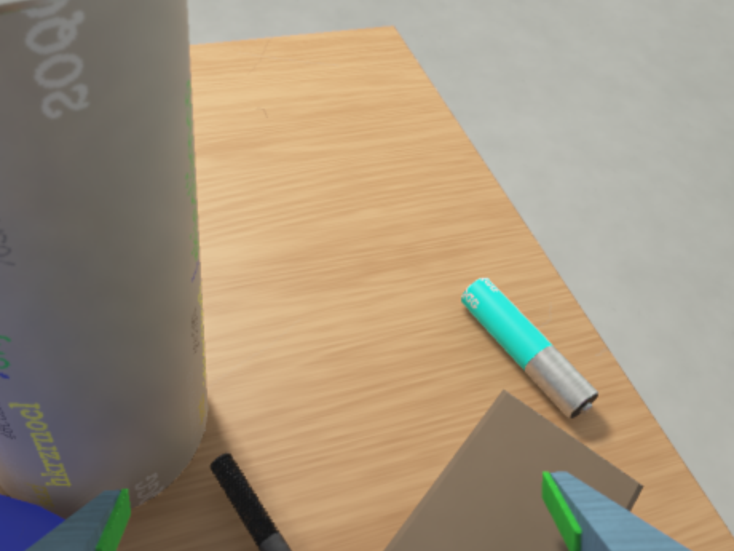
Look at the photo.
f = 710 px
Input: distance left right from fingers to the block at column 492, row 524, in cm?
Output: right by 2.8
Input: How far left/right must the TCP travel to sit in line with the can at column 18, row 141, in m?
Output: left by 0.037
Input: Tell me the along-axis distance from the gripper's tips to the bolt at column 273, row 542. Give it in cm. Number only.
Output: 2.4
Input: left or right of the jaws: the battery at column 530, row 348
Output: right
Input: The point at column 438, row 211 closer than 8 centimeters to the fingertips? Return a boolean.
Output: false
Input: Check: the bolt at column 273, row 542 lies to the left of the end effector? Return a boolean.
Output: true
